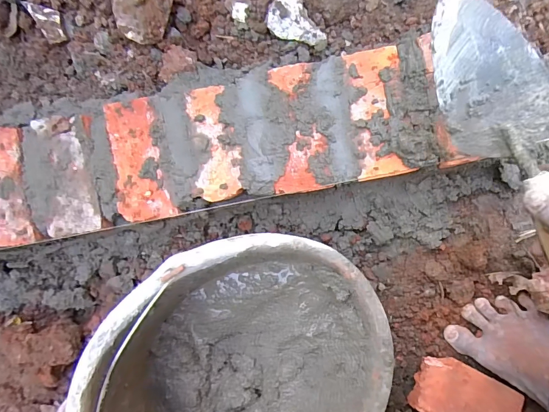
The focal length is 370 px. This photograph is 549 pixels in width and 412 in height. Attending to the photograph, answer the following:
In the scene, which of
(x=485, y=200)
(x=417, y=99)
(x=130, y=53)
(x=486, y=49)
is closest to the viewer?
(x=486, y=49)

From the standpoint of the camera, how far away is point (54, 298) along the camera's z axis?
23.18 inches

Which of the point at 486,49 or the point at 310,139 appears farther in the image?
the point at 310,139

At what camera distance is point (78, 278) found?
59.0cm

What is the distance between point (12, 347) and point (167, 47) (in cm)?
47.0

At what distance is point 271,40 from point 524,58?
0.33 m

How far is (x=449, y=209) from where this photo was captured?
1.570 feet

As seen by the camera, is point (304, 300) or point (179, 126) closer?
point (304, 300)

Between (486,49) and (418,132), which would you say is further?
(418,132)

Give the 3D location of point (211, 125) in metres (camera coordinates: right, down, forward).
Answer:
(-0.077, -0.101, 0.477)

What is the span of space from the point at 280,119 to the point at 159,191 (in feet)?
0.59

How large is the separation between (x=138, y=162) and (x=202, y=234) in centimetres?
12.6

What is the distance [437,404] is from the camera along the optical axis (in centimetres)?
44.6

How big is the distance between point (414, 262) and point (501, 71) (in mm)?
275

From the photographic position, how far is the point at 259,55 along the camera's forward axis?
52.4 centimetres

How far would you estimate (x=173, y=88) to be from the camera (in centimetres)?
53.2

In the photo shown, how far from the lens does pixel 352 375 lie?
0.40 meters

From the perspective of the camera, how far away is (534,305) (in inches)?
17.16

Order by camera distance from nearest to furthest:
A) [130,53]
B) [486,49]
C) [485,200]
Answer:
1. [486,49]
2. [485,200]
3. [130,53]

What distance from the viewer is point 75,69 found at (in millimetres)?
590

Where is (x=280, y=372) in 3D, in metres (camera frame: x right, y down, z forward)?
(0.009, 0.196, 0.442)

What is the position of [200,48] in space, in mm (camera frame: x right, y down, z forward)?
(-104, -228, 554)

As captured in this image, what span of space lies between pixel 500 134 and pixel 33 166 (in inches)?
21.99
